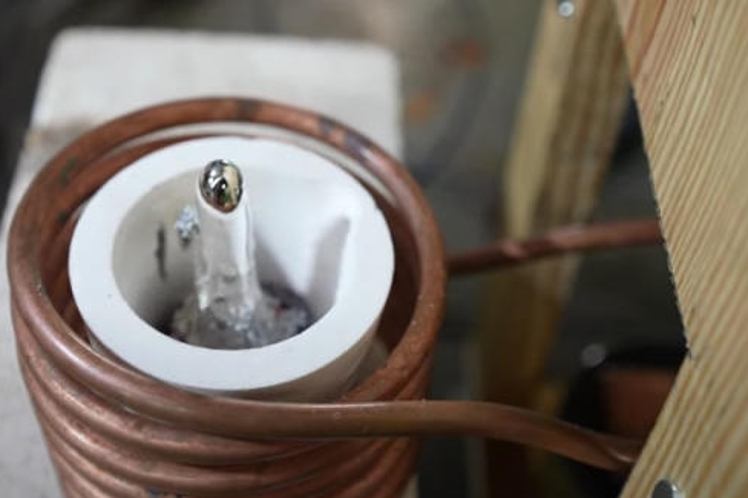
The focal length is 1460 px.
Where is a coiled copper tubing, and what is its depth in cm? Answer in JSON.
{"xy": [252, 448], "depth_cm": 25.2}
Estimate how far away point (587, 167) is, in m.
0.355
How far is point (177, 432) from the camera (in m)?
0.254
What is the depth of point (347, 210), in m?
0.293
